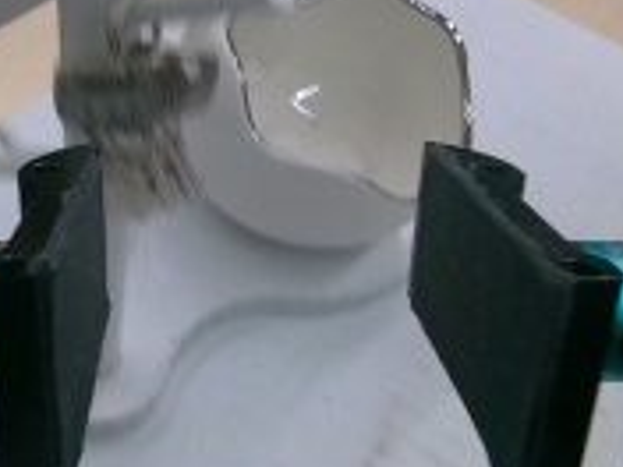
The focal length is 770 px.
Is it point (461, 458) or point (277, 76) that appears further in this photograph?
point (277, 76)

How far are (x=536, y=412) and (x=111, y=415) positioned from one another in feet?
0.78

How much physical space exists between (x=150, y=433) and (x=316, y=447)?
6.8 centimetres

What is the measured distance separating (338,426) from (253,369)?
0.137 ft

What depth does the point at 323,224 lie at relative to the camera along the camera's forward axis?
0.32 metres

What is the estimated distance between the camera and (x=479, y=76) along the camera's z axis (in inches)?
19.36

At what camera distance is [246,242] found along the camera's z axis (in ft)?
1.16

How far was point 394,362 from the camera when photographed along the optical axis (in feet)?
1.16

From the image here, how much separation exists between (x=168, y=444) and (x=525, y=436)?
240 mm

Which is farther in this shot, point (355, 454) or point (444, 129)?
point (444, 129)

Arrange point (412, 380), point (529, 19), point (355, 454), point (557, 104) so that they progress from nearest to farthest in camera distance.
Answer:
point (355, 454)
point (412, 380)
point (557, 104)
point (529, 19)

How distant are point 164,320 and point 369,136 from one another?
0.454ft

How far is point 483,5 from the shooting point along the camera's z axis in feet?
1.78

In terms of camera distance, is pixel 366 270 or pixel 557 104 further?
pixel 557 104

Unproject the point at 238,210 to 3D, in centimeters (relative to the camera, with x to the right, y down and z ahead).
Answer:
(-3.2, -1.0, 32.7)

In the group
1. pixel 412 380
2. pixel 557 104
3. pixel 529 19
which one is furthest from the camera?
pixel 529 19

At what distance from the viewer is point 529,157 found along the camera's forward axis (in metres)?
0.46

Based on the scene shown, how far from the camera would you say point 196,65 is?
0.18m

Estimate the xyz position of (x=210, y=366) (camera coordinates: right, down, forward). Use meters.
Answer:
(-0.044, 0.056, 0.328)

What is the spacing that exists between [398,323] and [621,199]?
0.17 meters

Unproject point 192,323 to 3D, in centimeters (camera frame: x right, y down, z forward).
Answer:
(-5.1, 3.8, 32.4)

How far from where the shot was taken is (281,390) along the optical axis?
33.0 cm

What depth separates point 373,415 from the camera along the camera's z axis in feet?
1.10
